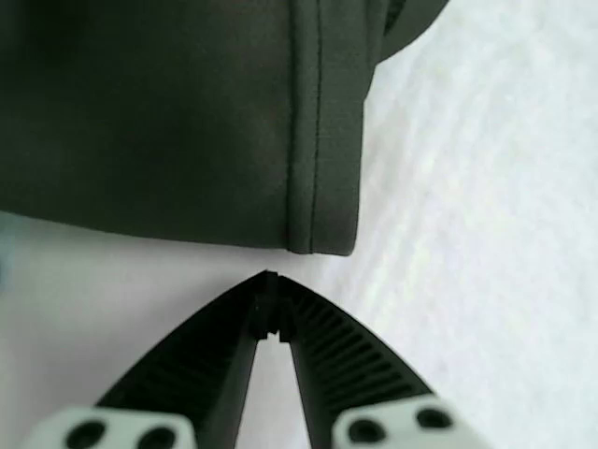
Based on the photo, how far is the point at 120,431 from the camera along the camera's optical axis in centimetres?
7.0

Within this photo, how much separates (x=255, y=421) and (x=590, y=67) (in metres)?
0.159

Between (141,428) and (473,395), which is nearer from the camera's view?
(141,428)

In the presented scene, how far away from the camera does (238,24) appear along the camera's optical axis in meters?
0.119

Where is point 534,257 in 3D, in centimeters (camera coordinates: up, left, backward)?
(-1.1, -7.5, -13.5)

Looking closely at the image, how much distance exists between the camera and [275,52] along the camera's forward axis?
0.120 meters

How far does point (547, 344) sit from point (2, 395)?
7.64 inches

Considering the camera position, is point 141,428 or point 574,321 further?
point 574,321

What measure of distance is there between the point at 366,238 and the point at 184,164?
2.50 inches

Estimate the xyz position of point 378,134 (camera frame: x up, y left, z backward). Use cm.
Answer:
(3.0, -2.7, -13.9)

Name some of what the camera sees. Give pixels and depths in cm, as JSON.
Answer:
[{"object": "dark shirt", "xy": [168, 122], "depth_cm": 12.8}]

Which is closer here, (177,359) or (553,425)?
(177,359)

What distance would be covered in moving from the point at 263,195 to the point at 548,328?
0.100 meters

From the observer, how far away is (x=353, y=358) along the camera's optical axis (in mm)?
94

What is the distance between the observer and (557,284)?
13.4 centimetres

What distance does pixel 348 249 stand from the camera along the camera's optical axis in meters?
0.132

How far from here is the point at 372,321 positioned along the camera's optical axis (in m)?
0.142

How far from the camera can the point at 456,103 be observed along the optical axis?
0.448 feet
